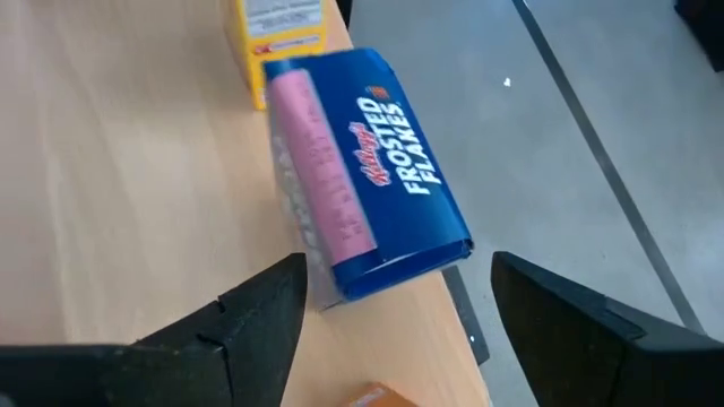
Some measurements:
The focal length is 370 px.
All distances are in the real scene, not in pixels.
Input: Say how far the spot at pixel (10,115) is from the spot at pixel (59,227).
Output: 2.9 inches
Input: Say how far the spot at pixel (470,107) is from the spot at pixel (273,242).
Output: 57.3 inches
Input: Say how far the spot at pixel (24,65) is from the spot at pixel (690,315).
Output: 76.8 inches
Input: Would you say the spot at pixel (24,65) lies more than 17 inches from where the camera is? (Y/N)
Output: N
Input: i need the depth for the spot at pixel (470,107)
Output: 59.9 inches
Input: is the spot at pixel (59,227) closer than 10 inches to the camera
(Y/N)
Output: Y
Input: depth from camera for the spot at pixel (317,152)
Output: 3.9 inches
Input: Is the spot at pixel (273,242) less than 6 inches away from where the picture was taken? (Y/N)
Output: N
